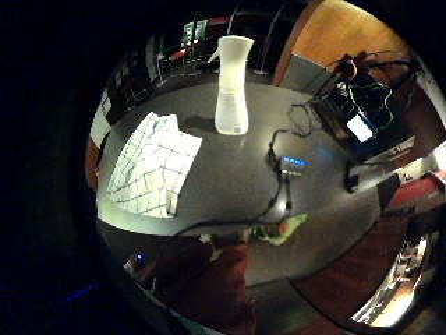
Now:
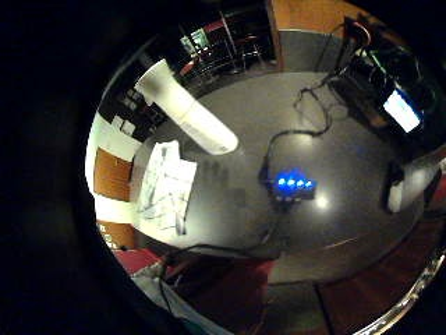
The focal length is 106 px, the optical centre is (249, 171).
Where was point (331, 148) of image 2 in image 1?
[311, 146]
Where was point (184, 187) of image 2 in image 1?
[184, 160]
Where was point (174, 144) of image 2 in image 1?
[172, 118]
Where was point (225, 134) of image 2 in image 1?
[245, 117]
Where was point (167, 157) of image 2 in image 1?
[162, 129]
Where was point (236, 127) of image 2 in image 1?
hidden
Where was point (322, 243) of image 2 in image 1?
[312, 209]
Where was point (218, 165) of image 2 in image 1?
[227, 143]
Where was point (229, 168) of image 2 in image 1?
[238, 147]
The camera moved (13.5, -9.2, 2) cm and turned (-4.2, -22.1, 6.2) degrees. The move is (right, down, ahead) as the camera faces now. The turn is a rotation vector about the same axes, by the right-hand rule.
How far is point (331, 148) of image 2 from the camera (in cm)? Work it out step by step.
In image 1: (311, 146)
Lens distortion: too large to triangulate
Depth by eye ~ 22.3 cm
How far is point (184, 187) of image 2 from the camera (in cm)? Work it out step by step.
In image 1: (184, 160)
Lens distortion: too large to triangulate
Depth by eye ~ 30.6 cm
